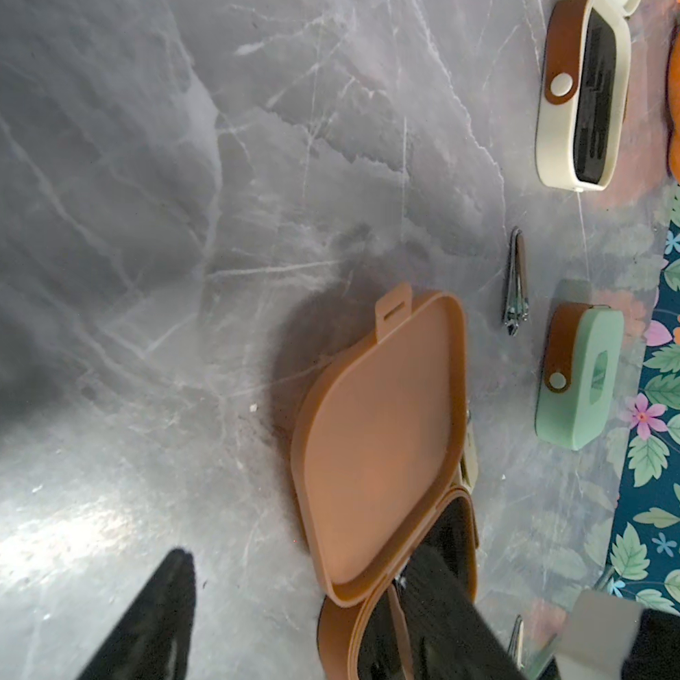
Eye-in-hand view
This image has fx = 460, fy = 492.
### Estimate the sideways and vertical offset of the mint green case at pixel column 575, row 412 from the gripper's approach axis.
201 mm to the right, 133 mm down

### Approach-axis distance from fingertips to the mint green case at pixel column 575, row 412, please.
215 mm

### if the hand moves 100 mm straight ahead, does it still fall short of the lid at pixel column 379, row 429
no

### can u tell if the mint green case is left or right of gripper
right

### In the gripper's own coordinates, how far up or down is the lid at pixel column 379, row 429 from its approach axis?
37 mm down

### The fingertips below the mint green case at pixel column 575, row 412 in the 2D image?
yes

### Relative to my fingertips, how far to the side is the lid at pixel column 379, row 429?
28 mm to the right

